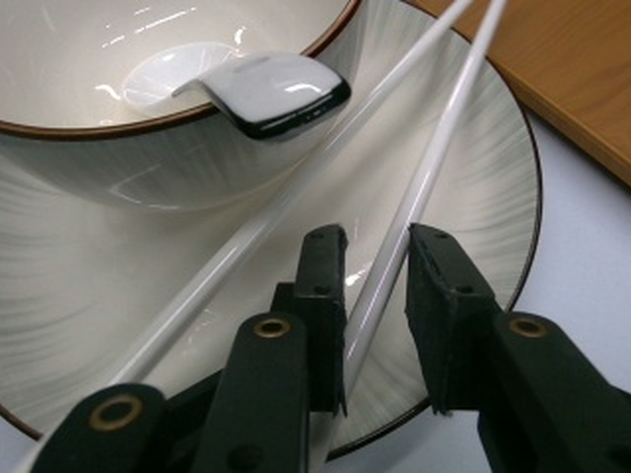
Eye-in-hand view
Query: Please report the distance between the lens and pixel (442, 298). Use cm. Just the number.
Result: 7.4
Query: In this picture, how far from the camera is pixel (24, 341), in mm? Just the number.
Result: 121
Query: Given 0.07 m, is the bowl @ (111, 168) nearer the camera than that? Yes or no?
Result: no
